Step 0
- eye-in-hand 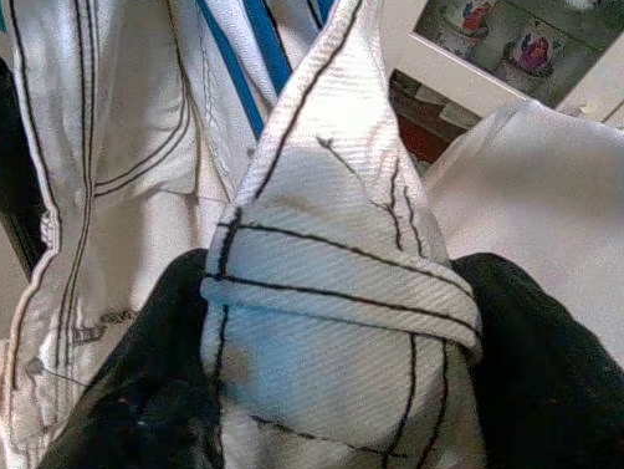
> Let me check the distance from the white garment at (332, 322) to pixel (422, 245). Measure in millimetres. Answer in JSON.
{"answer_mm": 19}
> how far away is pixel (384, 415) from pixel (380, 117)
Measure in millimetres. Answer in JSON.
{"answer_mm": 41}
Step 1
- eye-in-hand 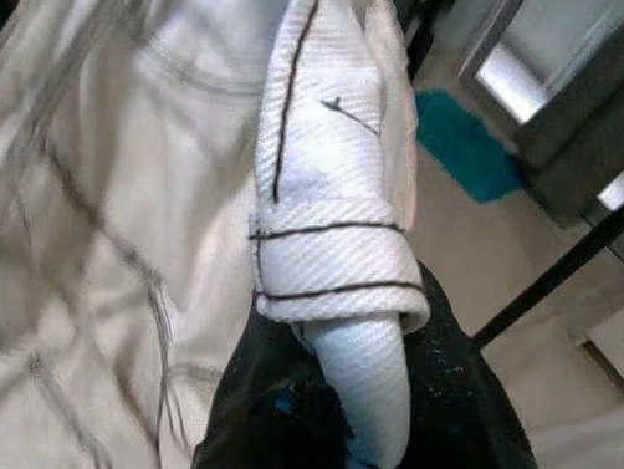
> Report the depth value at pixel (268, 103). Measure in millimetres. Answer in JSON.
{"answer_mm": 65}
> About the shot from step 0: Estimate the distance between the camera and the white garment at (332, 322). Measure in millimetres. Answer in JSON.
{"answer_mm": 60}
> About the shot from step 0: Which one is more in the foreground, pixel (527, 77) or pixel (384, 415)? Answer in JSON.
{"answer": "pixel (384, 415)"}
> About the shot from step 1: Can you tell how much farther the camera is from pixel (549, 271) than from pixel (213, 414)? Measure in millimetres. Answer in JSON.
{"answer_mm": 593}
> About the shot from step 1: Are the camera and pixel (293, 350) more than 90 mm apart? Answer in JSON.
{"answer": false}
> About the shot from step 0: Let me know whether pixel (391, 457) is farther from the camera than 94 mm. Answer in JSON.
{"answer": false}
